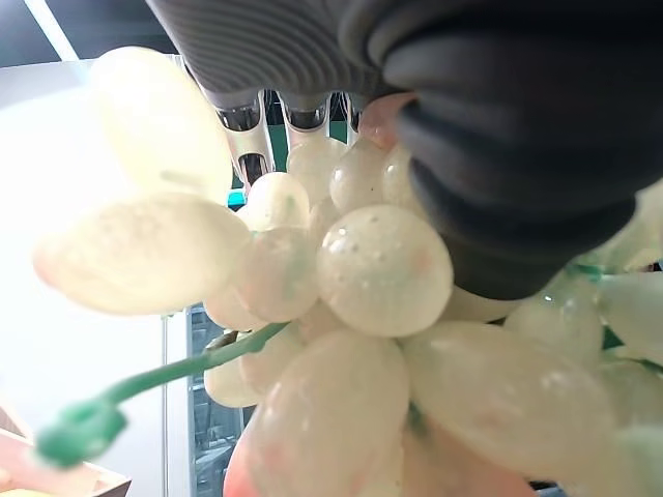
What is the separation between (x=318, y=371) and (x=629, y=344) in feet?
0.243

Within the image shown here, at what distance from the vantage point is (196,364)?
0.084 metres

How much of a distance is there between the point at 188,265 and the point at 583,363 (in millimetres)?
90

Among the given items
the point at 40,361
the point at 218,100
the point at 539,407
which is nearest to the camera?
the point at 539,407

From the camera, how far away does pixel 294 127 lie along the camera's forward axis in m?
0.116

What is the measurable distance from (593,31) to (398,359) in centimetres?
6.2

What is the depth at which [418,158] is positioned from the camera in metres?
0.065

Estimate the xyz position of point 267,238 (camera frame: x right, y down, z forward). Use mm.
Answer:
(-17, -7, 78)

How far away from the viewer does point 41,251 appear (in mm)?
66

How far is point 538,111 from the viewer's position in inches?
1.77

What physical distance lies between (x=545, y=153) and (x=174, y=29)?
0.241 ft

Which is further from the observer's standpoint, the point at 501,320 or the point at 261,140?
the point at 261,140

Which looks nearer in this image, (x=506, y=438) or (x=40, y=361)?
(x=506, y=438)

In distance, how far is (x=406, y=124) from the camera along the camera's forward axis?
0.203 feet

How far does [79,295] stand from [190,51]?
0.190 ft

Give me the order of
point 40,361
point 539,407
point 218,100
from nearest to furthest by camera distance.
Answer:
point 539,407 → point 218,100 → point 40,361

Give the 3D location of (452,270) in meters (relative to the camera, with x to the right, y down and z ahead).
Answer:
(0.024, 0.000, 0.069)

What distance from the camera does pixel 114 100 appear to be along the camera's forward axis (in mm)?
190

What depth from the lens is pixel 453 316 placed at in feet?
0.240

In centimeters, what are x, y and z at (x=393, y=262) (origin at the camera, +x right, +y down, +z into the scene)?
(1.1, -0.1, 6.6)

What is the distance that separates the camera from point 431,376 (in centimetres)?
7.0

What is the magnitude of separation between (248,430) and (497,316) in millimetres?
62
